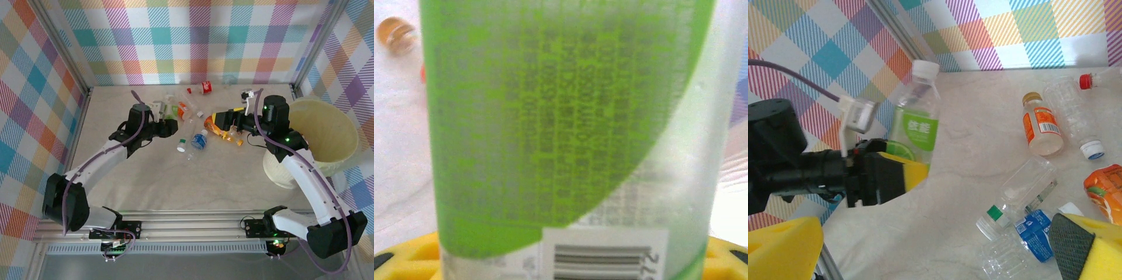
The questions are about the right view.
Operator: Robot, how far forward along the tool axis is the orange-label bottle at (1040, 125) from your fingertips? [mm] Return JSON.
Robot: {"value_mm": 321}
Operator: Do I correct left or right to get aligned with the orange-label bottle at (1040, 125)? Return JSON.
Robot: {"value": "right"}
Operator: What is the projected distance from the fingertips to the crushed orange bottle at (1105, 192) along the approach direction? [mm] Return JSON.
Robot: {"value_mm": 175}
